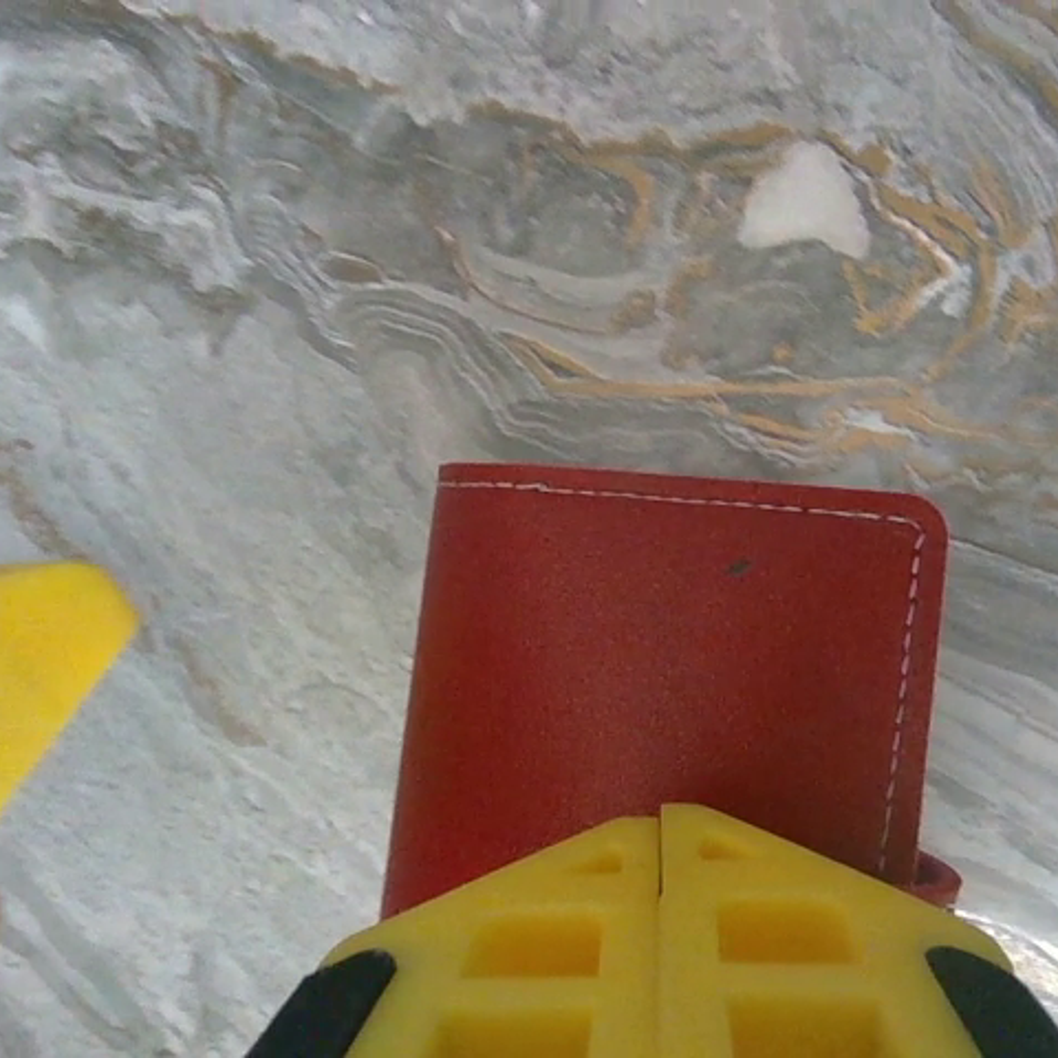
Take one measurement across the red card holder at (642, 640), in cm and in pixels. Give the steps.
Physical span ≈ 6.9 cm
Opposite edges: (411, 690), (933, 679)
Apparent span = √((933 − 411)² + (690 − 679)²) = 522 px
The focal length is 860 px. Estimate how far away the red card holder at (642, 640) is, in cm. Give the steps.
Distance = focal length × physical span ÷ apparent span = 860 × 6.9 ÷ 522 = 11.4 cm
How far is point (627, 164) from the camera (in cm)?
15.1
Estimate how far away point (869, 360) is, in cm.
13.7
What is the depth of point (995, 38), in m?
0.126
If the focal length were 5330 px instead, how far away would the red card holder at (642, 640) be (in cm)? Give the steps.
Distance = focal length × physical span ÷ apparent span = 5330 × 6.9 ÷ 522 = 70.5 cm
